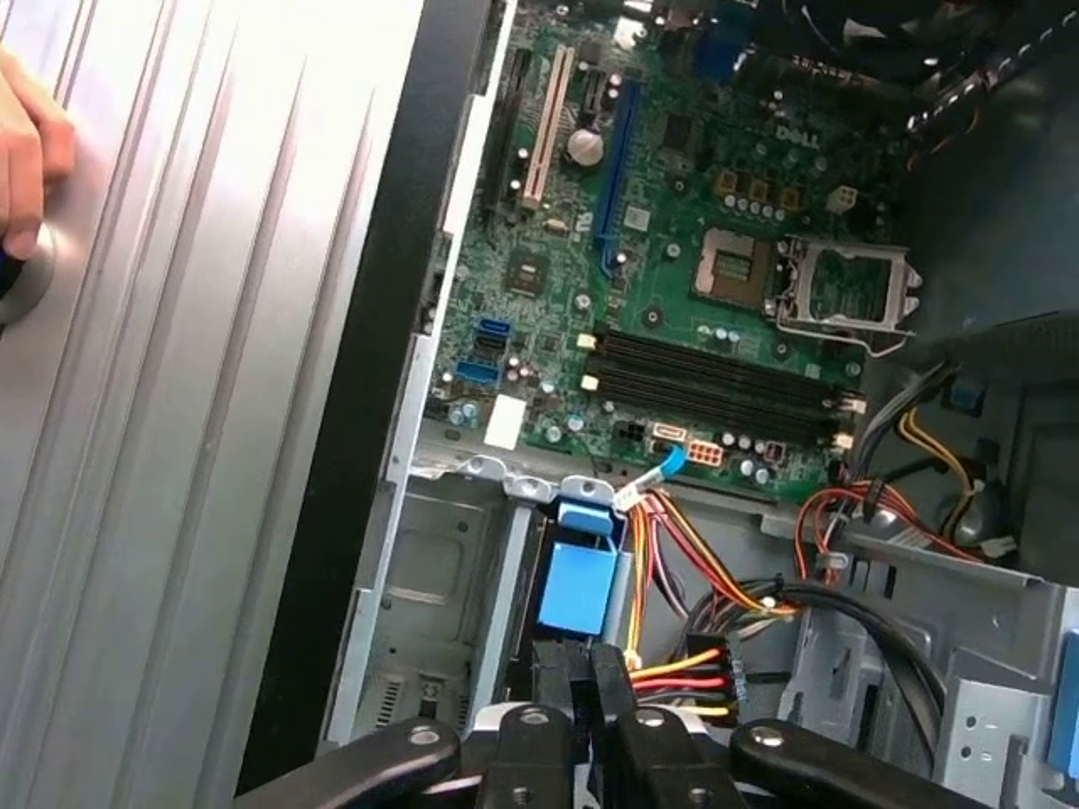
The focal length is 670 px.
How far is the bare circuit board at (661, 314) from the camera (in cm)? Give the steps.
Actual size ≈ 22.1 cm
Endpoints: (626, 465), (717, 82)
Size in pixels = √((717 - 626)² + (465 - 82)²) = 394 px
Depth = focal length · actual size / size in pixels = 670 · 22.1 / 394 = 37.6 cm
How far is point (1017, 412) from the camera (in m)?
0.390
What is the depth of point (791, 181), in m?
0.372
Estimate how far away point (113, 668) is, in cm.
34.2
